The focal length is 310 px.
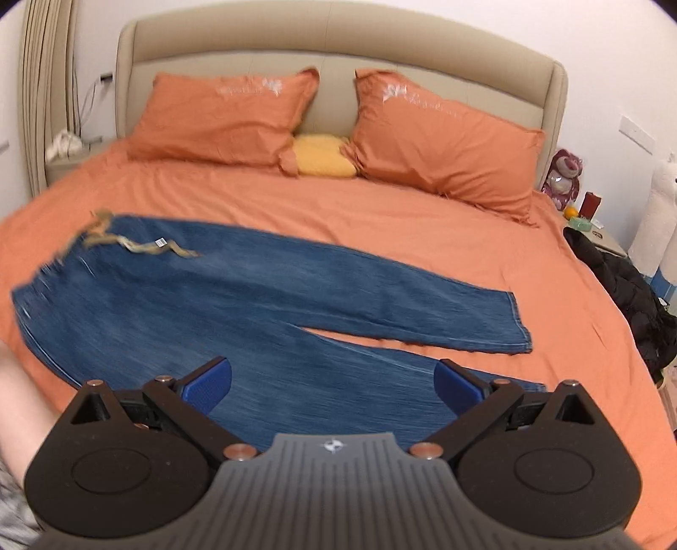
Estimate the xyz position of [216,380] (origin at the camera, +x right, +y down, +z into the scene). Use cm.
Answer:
(-4.7, 3.6, 11.0)

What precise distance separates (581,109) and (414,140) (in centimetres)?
90.2

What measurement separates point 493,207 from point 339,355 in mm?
769

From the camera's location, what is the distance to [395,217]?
0.745 m

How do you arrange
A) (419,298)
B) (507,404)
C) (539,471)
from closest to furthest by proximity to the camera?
(539,471)
(507,404)
(419,298)

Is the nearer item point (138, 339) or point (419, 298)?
point (138, 339)

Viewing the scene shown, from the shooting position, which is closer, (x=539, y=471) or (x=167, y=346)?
(x=539, y=471)

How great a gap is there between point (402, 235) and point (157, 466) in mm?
676

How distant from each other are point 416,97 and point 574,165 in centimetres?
79.9

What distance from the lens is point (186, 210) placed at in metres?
0.661

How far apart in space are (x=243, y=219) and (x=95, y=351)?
41.3cm

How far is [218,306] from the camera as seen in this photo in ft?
1.454

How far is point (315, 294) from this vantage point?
499 millimetres

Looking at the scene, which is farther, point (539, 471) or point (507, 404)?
point (507, 404)

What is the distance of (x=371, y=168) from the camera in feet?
2.964

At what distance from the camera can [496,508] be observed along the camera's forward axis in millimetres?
38

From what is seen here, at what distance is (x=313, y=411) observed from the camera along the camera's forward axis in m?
0.341

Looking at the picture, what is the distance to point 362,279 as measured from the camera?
1.783ft

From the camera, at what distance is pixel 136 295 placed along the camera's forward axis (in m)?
0.429

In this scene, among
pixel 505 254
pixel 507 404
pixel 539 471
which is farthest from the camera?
pixel 505 254

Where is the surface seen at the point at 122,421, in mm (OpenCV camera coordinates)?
(-53, 33, 58)

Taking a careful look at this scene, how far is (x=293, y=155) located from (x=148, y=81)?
0.871m

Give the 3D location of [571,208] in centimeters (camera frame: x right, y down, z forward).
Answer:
(102.2, -33.7, 107.8)
